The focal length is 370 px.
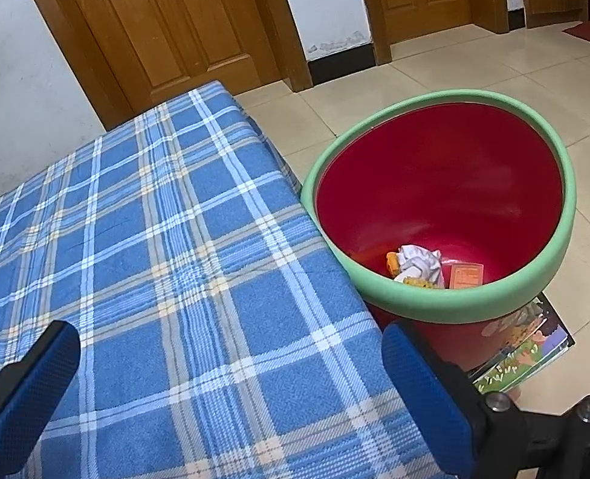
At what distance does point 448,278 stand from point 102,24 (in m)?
1.743

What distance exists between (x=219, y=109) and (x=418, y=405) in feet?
1.291

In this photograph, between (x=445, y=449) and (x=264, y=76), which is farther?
(x=264, y=76)

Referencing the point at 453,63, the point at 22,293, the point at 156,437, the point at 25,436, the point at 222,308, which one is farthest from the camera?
the point at 453,63

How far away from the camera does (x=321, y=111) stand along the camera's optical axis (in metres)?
1.475

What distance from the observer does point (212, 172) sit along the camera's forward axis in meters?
0.323

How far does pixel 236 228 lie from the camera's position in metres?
0.268

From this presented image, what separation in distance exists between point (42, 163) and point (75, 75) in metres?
0.500

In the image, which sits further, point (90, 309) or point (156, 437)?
point (90, 309)

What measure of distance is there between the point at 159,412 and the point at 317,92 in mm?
1629

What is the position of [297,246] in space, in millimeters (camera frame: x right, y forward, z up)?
(2, 243, -5)

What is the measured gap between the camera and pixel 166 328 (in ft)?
0.725

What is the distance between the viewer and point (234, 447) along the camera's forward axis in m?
0.161

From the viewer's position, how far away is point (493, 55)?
152.4 centimetres

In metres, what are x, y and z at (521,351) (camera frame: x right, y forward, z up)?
(0.303, 0.407, -0.147)

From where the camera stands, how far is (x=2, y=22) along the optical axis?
3.198 ft

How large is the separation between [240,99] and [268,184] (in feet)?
5.259

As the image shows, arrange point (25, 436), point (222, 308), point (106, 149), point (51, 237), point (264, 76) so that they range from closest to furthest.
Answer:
point (25, 436) < point (222, 308) < point (51, 237) < point (106, 149) < point (264, 76)

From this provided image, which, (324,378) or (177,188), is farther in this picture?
(177,188)

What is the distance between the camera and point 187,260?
25.7cm

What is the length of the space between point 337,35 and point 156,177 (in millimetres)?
1499

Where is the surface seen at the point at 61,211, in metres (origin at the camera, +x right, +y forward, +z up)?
(-0.258, 0.353, 0.030)

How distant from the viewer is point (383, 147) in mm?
391
